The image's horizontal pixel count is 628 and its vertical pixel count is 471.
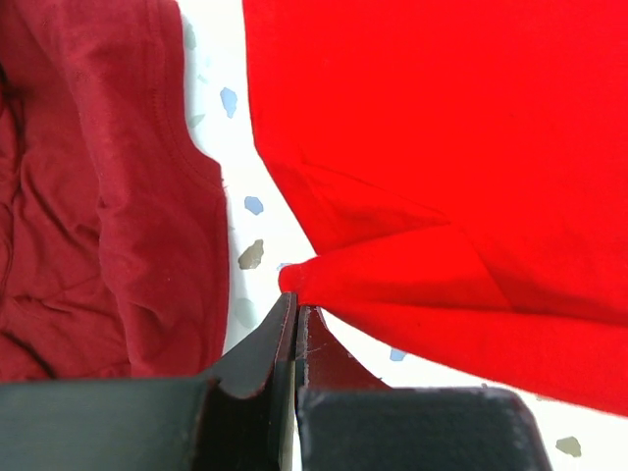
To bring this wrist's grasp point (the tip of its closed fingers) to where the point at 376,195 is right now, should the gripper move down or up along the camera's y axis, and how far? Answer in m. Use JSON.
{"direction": "up", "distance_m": 0.053}

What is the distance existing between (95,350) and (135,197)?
0.504 feet

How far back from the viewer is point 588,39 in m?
0.223

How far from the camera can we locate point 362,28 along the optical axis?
0.242 m

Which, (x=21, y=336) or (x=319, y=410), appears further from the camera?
(x=21, y=336)

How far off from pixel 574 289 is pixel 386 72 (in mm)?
183

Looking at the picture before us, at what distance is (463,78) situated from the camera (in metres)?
0.237

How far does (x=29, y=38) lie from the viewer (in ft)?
0.687

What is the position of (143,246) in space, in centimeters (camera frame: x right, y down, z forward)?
(-9.2, 0.4, 19.9)

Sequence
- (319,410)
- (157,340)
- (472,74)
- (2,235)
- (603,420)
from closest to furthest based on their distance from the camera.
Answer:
(319,410)
(157,340)
(472,74)
(603,420)
(2,235)

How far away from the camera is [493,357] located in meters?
0.249

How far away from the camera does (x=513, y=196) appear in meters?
0.243

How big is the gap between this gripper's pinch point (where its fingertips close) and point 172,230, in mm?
107

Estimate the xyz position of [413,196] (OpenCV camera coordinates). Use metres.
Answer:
(0.061, -0.028, 0.252)

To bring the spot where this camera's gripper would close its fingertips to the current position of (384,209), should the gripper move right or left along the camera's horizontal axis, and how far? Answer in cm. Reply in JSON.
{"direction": "right", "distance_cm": 5.0}

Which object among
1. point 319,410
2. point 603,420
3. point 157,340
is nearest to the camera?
point 319,410

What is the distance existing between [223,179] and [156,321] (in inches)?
4.31

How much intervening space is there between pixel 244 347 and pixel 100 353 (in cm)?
24.9

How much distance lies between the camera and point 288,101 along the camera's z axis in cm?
25.6

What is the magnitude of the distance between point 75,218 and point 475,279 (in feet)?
0.928

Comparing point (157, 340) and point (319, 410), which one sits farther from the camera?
point (157, 340)

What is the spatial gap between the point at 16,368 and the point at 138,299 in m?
0.158

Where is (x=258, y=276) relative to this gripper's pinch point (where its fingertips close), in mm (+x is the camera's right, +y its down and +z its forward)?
(-36, 3, 129)

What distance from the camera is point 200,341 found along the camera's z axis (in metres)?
0.232

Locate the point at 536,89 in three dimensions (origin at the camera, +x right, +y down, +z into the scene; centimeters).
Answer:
(13.2, -9.1, 23.1)

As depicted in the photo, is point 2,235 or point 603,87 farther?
point 2,235

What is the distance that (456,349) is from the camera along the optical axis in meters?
0.254
